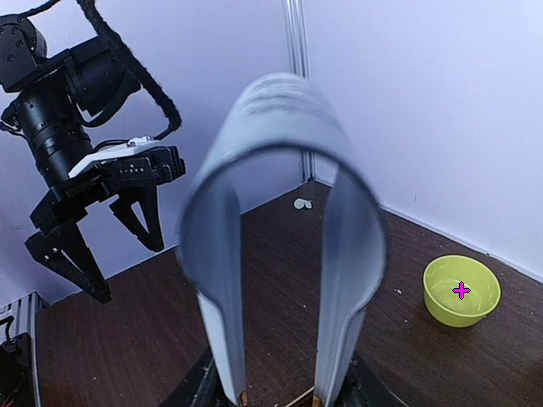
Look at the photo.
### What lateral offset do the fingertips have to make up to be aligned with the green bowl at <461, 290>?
right: 10.5 inches

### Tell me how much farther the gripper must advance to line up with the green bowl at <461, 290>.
8.0 inches

